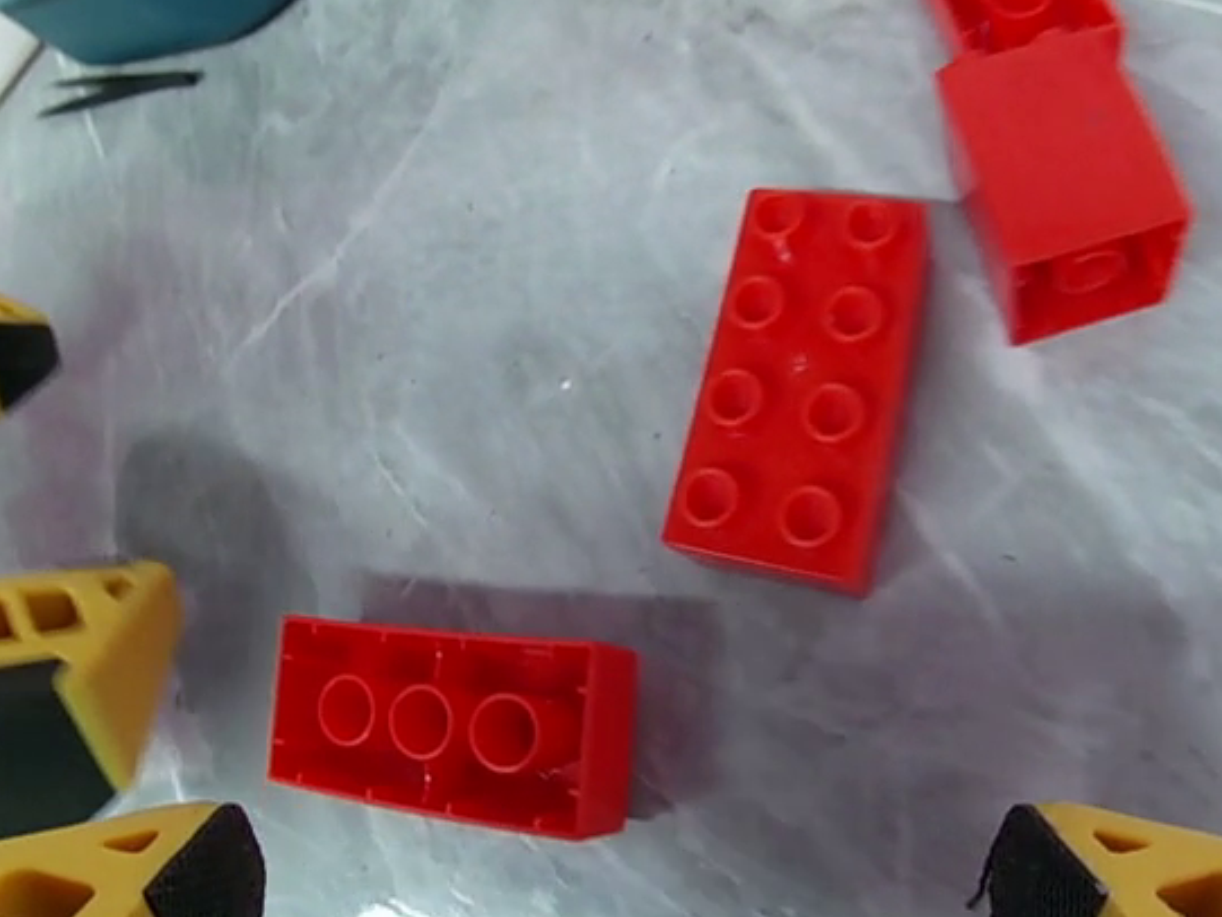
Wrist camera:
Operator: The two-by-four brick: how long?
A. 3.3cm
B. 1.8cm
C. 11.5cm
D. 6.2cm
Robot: D
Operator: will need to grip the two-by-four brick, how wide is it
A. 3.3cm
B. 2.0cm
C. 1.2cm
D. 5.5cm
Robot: A
